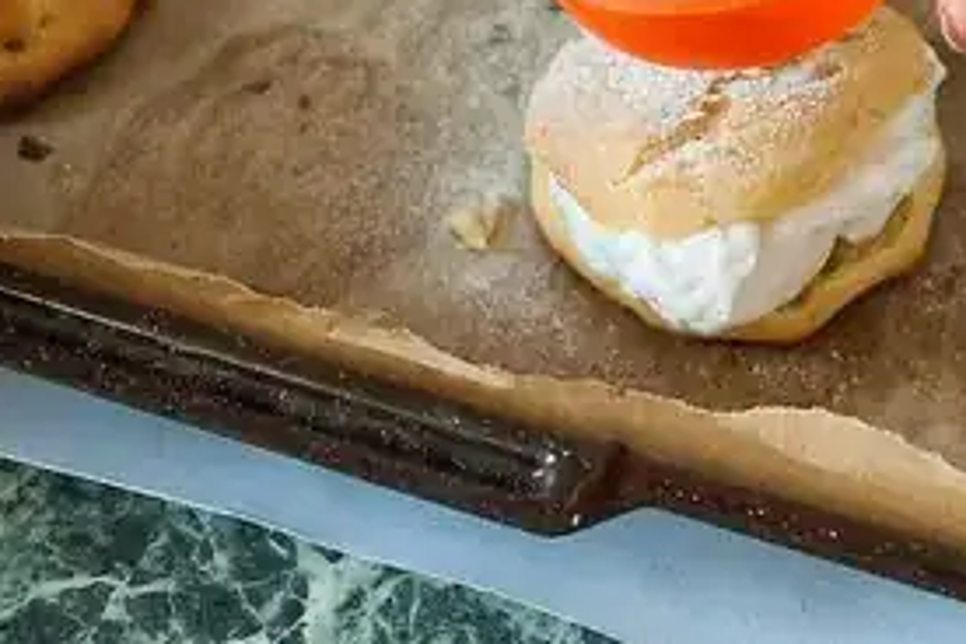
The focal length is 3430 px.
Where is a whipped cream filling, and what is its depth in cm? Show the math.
Position in the image: (757, 246)
Edge pixels: (621, 288), (939, 152)
Apparent size = sqrt((939 - 621)^2 + (288 - 152)^2) = 346 px
True size ≈ 6.1 cm
Distance = focal length * true size / apparent size = 3430 * 6.1 / 346 = 60.5 cm
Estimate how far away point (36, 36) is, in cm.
65.1
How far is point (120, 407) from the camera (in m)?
0.599
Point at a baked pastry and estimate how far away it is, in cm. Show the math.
Position in the image: (740, 180)
Edge pixels: (533, 194), (943, 166)
Apparent size = sqrt((943 - 533)^2 + (194 - 166)^2) = 411 px
True size ≈ 7.3 cm
Distance = focal length * true size / apparent size = 3430 * 7.3 / 411 = 60.9 cm
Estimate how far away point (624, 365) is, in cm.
61.7
